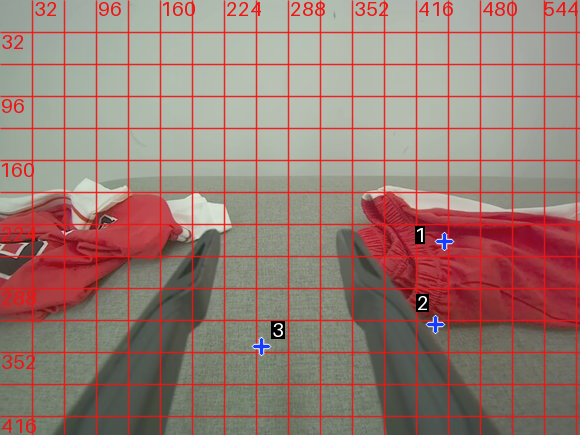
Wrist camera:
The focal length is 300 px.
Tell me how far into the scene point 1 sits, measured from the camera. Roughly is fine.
240 mm
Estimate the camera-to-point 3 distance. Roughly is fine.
198 mm
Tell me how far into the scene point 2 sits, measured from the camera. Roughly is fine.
215 mm
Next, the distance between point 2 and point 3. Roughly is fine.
124 mm
